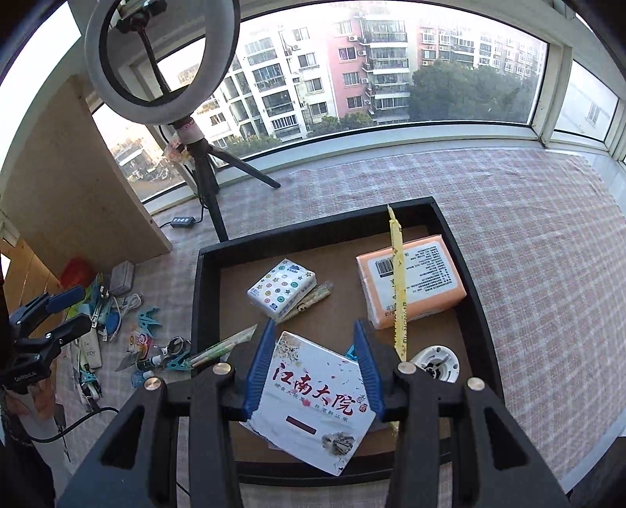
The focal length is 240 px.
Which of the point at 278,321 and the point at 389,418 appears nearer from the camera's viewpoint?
the point at 389,418

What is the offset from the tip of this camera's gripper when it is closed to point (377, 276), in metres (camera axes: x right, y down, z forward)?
(0.068, -0.019, 0.127)

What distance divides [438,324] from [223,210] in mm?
412

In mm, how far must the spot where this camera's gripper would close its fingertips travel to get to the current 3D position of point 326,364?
106

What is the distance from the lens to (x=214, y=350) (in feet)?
0.846

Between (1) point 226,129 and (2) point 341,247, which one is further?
(1) point 226,129

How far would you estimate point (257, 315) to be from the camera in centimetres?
31.6

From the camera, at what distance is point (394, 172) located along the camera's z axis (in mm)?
397

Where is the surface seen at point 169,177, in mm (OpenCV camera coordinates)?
(-330, -190, 457)

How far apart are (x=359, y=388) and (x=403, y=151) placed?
42.4cm

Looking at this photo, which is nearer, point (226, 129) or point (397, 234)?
point (397, 234)

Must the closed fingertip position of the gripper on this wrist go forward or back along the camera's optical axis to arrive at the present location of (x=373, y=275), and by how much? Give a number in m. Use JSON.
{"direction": "forward", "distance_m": 0.128}

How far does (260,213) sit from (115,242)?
325 mm

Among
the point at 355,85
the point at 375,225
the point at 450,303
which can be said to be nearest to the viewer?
the point at 450,303

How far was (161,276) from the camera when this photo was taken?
1.293 ft

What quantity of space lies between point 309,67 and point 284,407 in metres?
0.493

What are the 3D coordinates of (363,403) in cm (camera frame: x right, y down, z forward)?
(4.5, 13.2, 19.0)

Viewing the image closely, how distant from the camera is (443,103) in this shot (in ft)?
1.237

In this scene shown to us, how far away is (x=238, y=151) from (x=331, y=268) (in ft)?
1.065

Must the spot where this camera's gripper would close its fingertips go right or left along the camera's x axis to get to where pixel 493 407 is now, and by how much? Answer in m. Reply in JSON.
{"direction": "right", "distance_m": 0.057}

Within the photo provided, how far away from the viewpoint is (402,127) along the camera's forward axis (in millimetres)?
428

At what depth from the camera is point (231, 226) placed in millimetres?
411

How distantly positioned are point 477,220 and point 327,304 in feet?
0.897

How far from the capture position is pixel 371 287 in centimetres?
25.2

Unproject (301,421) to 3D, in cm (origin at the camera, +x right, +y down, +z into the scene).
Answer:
(-1.2, 15.5, 19.5)

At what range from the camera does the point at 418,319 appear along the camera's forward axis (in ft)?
0.883

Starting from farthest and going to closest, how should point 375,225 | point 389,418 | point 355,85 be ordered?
1. point 355,85
2. point 375,225
3. point 389,418
